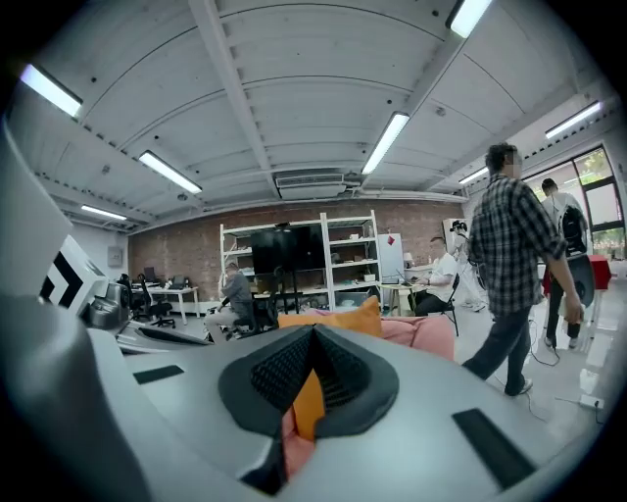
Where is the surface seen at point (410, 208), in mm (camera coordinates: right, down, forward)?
(2569, -1194, 3446)

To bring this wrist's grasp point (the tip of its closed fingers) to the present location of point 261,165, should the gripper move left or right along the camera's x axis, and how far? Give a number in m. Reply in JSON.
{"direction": "left", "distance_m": 0.828}

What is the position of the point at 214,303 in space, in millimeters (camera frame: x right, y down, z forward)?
(-2420, 1213, 3106)

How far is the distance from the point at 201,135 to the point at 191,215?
2437 millimetres

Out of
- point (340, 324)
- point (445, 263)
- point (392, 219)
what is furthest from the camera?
point (392, 219)

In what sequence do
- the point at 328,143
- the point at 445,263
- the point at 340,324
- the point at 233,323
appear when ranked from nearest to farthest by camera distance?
the point at 340,324
the point at 445,263
the point at 233,323
the point at 328,143

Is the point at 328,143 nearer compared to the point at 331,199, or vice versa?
the point at 328,143

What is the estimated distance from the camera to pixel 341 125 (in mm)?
1626

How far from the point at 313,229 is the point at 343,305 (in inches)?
60.00

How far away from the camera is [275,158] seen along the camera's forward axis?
220.9 centimetres

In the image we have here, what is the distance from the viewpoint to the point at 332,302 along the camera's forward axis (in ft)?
8.379

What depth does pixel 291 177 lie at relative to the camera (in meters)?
2.495

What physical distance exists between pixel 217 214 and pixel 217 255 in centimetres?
105.3

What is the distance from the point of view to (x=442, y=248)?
4.922ft

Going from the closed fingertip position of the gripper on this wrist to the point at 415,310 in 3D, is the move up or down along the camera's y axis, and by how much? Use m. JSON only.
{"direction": "down", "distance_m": 0.604}

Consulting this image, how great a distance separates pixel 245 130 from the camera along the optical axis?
1.349 metres

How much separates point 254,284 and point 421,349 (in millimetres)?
2609

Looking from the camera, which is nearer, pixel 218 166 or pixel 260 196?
pixel 218 166

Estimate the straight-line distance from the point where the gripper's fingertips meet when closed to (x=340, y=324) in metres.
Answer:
0.337

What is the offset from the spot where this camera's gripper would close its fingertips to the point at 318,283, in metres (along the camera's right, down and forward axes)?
(0.114, 0.619, 3.117)

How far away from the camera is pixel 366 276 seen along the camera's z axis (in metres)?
2.760

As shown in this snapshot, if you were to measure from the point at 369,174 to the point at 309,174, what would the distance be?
1.189 meters

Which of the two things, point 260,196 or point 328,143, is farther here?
point 260,196

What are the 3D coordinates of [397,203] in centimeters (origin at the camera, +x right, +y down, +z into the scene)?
(215.2, -129.2, 344.7)

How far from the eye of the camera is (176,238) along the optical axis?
321.1 centimetres

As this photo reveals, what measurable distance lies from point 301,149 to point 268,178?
81.2 centimetres

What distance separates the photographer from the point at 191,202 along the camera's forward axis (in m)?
2.896
